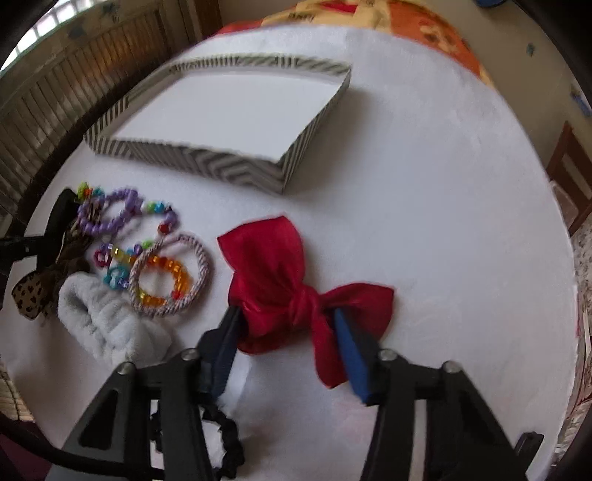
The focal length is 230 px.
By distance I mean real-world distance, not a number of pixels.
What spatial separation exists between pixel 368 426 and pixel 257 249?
128mm

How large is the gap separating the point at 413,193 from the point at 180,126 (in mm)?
260

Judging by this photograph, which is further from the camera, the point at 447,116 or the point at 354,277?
the point at 447,116

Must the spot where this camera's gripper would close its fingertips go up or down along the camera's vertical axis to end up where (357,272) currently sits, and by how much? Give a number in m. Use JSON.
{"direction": "up", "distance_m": 0.023}

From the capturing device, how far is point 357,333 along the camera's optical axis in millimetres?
89

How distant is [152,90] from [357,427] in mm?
514

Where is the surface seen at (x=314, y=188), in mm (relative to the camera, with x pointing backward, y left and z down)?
(-169, -21, -49)

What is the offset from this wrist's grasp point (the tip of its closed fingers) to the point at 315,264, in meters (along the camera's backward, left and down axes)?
(-0.015, -0.017, -0.029)

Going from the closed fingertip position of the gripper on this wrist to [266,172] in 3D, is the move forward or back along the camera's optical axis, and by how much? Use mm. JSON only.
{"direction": "forward", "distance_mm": 22}

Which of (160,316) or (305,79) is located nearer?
(160,316)

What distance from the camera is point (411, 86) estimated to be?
0.772 feet

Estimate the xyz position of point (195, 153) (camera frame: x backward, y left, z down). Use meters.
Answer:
(-0.152, 0.069, -0.075)

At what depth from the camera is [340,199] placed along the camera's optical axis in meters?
0.164

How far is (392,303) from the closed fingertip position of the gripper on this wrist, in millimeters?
67

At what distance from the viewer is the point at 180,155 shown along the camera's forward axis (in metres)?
0.159

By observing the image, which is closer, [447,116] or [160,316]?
[160,316]

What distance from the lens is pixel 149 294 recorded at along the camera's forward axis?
0.138 m

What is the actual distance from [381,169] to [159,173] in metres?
0.206

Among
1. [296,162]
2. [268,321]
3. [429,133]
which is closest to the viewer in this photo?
[268,321]

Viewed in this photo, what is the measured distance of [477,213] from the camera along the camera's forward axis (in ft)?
0.516

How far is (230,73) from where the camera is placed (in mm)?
267

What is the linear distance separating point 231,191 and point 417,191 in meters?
0.156

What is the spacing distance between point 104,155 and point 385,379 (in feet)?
1.219

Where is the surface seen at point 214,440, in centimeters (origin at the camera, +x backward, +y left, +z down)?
(-9.8, 4.4, 11.5)

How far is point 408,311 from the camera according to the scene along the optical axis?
129mm

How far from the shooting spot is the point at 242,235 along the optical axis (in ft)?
0.423

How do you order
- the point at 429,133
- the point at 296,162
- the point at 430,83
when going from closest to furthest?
the point at 296,162 → the point at 429,133 → the point at 430,83
